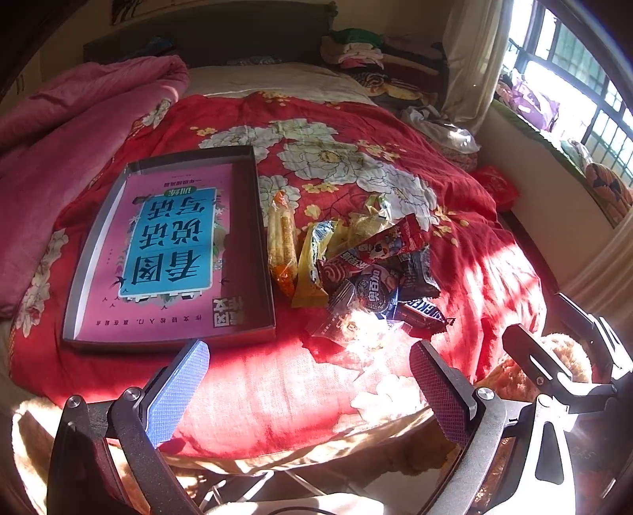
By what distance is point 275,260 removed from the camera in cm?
21.4

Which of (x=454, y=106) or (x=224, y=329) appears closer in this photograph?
(x=224, y=329)

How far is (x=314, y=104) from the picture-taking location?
1.907ft

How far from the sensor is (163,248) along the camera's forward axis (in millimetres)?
247

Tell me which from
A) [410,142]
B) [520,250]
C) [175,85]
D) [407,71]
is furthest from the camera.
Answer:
[407,71]

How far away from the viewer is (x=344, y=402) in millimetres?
191

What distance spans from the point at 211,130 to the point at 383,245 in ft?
1.461

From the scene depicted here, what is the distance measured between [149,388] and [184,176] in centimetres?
34.8

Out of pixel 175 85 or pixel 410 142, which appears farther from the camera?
pixel 175 85

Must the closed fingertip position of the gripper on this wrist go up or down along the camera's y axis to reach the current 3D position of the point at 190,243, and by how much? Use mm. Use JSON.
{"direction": "up", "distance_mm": 67}

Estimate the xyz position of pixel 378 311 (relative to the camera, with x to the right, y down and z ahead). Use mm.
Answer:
(64, 38, 229)

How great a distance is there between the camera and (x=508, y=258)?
0.316 m

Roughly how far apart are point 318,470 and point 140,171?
571 millimetres

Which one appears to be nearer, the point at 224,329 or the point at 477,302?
the point at 224,329

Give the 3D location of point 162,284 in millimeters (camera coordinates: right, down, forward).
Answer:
(-157, 14, 223)

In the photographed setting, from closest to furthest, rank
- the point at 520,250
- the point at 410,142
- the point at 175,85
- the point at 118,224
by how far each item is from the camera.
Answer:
the point at 118,224
the point at 520,250
the point at 410,142
the point at 175,85

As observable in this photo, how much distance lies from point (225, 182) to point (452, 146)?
4.376 ft

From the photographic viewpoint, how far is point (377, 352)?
0.707 feet

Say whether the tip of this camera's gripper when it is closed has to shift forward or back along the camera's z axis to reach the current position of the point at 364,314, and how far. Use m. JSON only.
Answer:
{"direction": "forward", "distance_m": 0.087}

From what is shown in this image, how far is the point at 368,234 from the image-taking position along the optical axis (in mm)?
259

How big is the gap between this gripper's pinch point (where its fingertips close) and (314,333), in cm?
8.7

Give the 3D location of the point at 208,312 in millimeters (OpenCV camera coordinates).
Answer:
(-98, 39, 216)

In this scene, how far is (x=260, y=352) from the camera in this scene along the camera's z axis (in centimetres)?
20.5

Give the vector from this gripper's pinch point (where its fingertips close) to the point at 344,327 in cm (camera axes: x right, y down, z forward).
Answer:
(2.9, 1.3, 7.5)

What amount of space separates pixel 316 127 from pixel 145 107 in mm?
493

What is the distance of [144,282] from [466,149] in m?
1.556

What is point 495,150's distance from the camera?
3.815ft
